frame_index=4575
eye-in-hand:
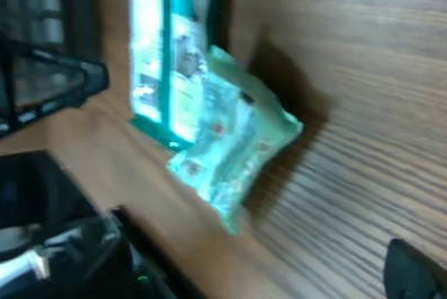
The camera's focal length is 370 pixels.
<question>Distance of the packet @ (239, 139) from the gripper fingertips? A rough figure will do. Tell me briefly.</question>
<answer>15cm in a straight line.</answer>
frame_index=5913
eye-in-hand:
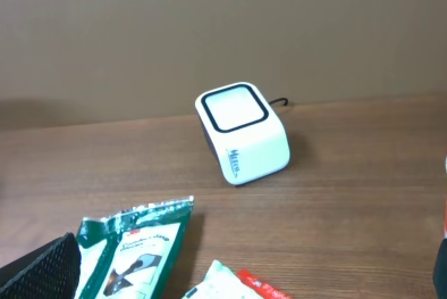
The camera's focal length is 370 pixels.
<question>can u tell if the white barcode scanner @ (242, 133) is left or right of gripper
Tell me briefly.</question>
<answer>Left, as far as I can tell.</answer>
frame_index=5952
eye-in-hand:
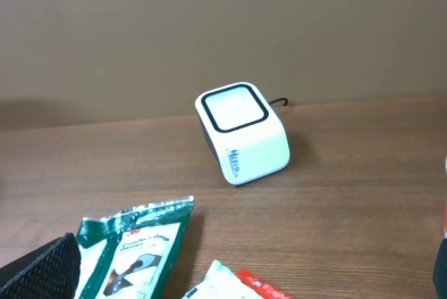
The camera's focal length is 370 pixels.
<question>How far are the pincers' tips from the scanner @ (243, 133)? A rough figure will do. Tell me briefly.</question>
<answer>Roughly 35cm.</answer>
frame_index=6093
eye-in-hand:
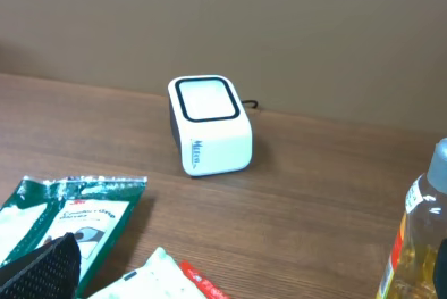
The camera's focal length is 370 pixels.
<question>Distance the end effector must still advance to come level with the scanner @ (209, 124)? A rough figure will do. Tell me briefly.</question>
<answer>33cm ahead.</answer>
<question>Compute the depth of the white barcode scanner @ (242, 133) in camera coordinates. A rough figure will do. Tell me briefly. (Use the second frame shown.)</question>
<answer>44cm.</answer>
